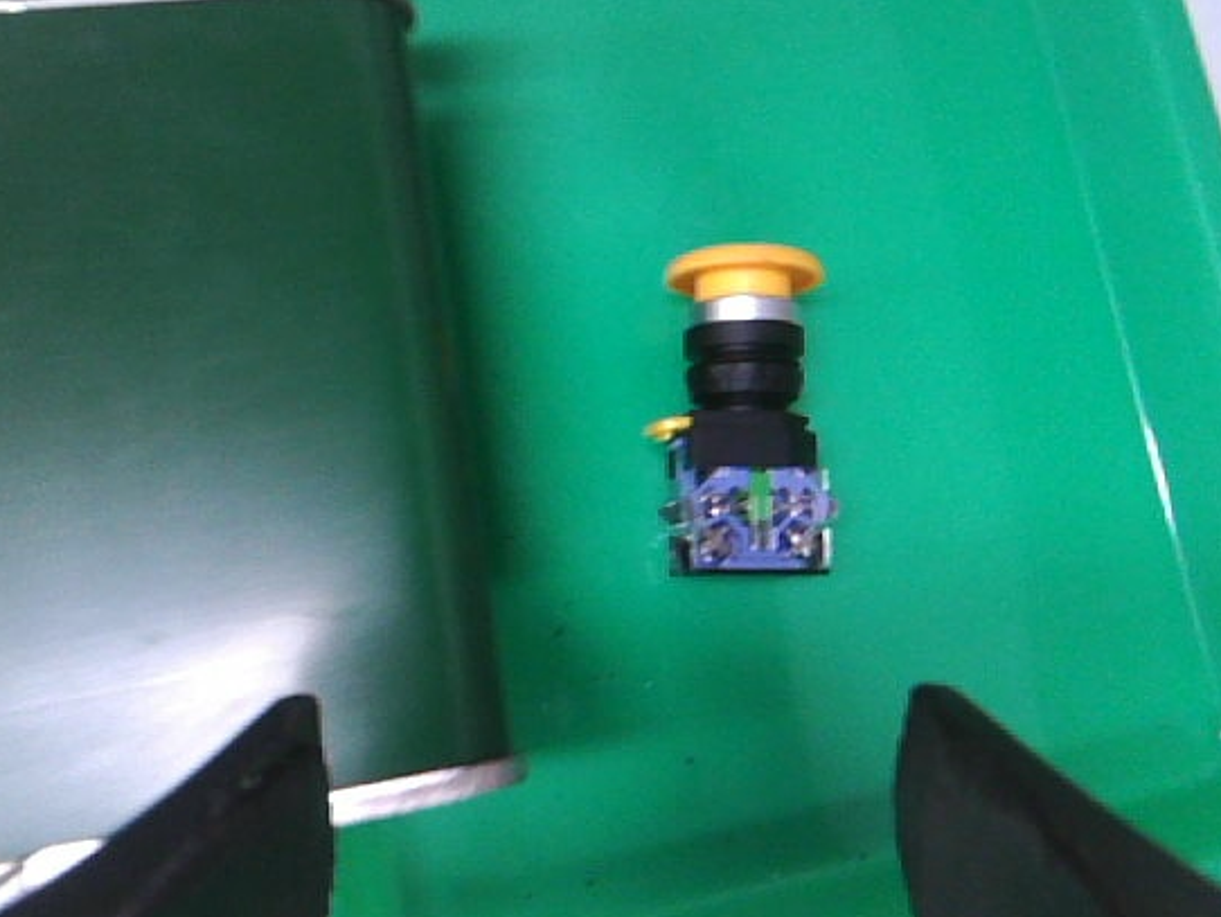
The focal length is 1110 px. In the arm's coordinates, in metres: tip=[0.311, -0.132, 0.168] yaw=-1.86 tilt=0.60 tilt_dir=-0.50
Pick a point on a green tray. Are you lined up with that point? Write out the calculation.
Green tray: pixel (1089, 539)
Going straight down, the gripper lands at: (548, 754)
Error right in the image ~ 0.148 m
Error up in the image ~ 0.053 m
Image right, in the arm's axes = (cos(yaw), sin(yaw)) = (cos(-1.86), sin(-1.86)) = (-0.285, -0.958)
Image up, in the arm's axes = (-sin(yaw), cos(yaw)) = (0.958, -0.285)
Move = error right * image right + error up * image up = 0.148 * (-0.285, -0.958) + 0.053 * (0.958, -0.285) = (0.009, -0.157) m
Goal = tip + move = (0.311, -0.132) + (0.009, -0.157) = (0.320, -0.289) m
Distance to move = sqrt(0.009**2 + (-0.157)**2) = 0.157 m
Lined up (within 0.02 m)? 0.157 >= 0.02, so no
